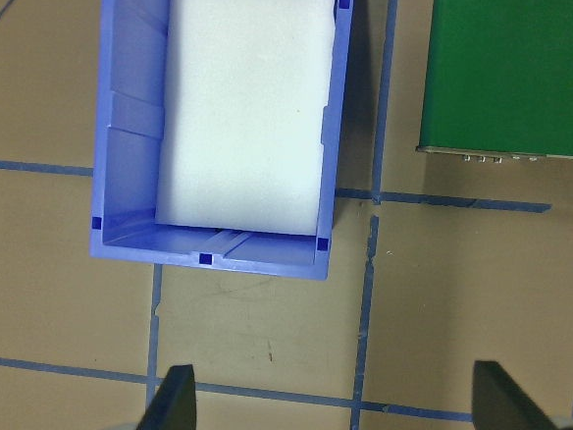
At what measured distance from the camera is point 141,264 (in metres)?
0.53

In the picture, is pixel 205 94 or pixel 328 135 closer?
pixel 328 135

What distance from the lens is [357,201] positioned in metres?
0.50

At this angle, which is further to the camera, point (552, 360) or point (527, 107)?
point (552, 360)

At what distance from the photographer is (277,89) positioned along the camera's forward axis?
46.5 cm

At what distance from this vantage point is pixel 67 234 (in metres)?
0.54

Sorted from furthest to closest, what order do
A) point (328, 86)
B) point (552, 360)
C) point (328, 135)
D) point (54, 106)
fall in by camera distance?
point (54, 106)
point (552, 360)
point (328, 86)
point (328, 135)

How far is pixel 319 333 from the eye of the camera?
0.52 m

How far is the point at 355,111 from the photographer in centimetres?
48.9

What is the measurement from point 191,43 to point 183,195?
0.16 metres

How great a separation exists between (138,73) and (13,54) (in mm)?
214

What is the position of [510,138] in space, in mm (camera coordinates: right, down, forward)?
(203, -69, 406)

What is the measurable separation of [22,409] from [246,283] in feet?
1.08

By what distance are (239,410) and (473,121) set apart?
0.41 metres

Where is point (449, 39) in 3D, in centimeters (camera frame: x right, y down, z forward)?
(14.8, -15.9, 40.6)

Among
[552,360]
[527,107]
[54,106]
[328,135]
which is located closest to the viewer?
[328,135]

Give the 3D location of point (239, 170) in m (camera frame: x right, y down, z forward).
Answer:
(-0.049, -0.047, 0.476)

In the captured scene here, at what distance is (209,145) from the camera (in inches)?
18.78

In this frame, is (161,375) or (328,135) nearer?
(328,135)

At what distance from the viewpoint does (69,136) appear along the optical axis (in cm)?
52.9

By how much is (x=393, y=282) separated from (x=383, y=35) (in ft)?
0.87

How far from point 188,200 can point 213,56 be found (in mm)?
152

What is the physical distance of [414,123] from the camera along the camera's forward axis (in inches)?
19.02
